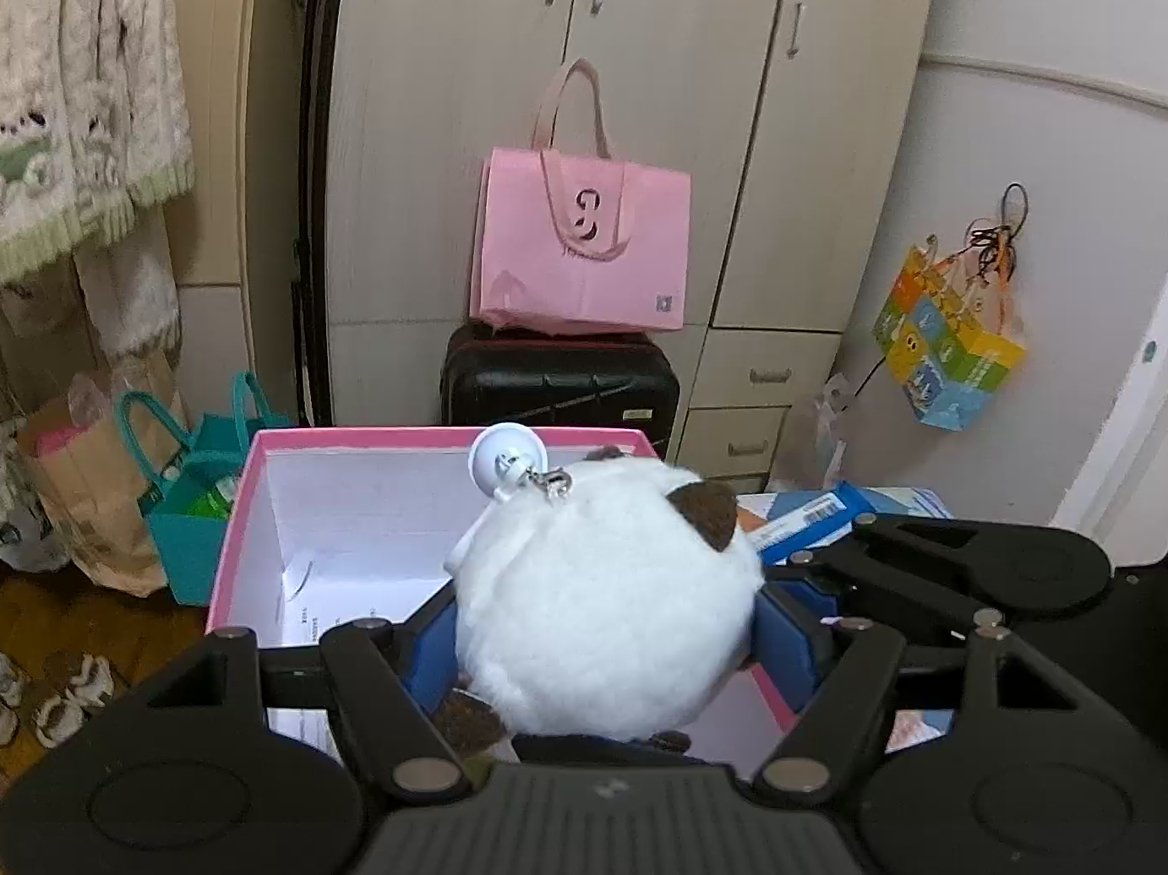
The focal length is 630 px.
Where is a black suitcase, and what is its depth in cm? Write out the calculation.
Pixel: (559, 389)
Edge pixels: (443, 364), (679, 398)
Span in pixels = √((679 − 443)² + (398 − 364)²) = 238 px
Real span ≈ 36.7 cm
Depth = focal length × real span ÷ span in pixels = 630 × 36.7 ÷ 238 = 97.1 cm
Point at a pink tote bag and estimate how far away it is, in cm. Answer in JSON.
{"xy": [584, 254], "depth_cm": 91.1}
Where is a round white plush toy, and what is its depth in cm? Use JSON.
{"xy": [601, 600], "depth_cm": 12.7}
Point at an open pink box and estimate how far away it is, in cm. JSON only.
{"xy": [432, 433], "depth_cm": 31.2}
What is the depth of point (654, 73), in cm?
89.1
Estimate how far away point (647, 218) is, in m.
0.927
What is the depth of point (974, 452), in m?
0.964
